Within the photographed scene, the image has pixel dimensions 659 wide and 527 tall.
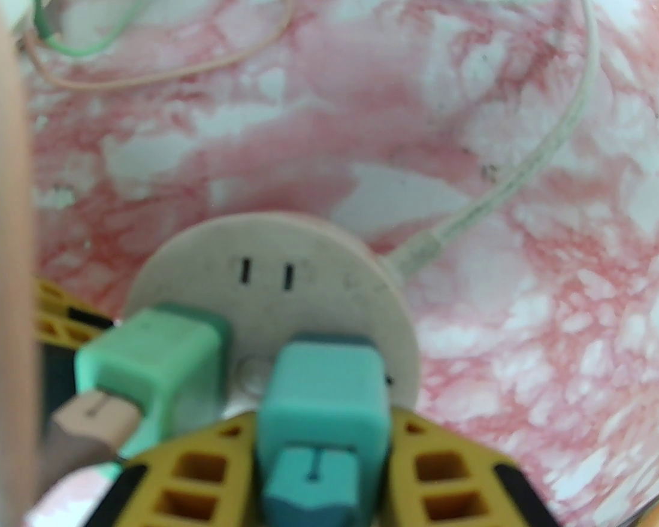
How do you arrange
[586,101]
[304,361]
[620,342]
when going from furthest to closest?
[620,342]
[586,101]
[304,361]

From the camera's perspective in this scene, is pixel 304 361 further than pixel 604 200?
No

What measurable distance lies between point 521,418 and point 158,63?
238 mm

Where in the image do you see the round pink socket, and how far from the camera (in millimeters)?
(274, 259), 113 millimeters

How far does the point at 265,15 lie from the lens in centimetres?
13.7

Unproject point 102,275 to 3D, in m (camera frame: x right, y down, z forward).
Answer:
(-0.092, 0.006, 0.144)

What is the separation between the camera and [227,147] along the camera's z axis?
0.144m

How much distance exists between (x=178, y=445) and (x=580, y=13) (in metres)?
0.259

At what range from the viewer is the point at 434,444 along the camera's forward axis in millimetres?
73

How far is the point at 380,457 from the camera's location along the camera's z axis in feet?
0.226

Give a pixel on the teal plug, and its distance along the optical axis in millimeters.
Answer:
[320, 378], 81 millimeters

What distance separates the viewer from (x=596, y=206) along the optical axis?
0.168 meters

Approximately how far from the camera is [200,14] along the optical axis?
134mm

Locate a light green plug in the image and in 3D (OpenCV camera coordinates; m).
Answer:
[154, 348], at (-0.043, 0.022, 0.090)

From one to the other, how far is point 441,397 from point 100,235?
16.2 centimetres

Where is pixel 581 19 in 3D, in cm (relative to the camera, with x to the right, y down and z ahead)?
(14.3, -13.3, 15.4)

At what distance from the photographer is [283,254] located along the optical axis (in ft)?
0.370

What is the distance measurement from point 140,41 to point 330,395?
15.1cm

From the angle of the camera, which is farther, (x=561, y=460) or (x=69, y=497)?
(x=561, y=460)

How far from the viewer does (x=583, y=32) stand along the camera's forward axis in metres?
0.155

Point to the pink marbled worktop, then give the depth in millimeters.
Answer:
(381, 127), 150 millimeters
